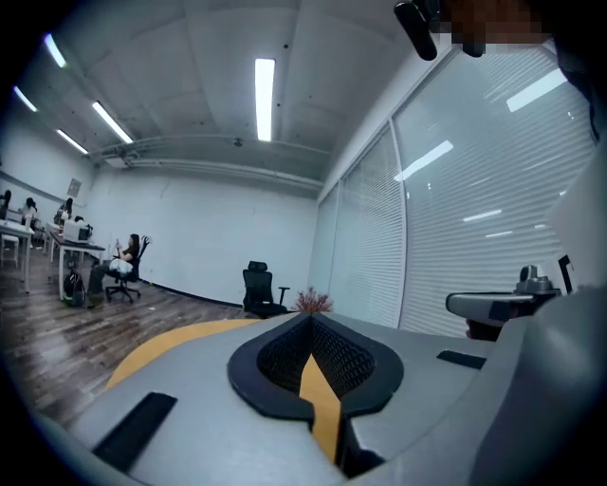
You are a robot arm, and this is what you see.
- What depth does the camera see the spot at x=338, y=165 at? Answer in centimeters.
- about 208.0 centimeters
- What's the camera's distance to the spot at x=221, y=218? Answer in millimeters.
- about 2715 millimeters
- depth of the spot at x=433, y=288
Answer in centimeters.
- about 51.0 centimeters
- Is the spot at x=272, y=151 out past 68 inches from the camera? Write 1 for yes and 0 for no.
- 1
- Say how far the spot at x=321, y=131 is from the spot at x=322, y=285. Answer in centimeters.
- about 277.0 centimeters
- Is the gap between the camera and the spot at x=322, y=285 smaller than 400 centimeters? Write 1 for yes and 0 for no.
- 1
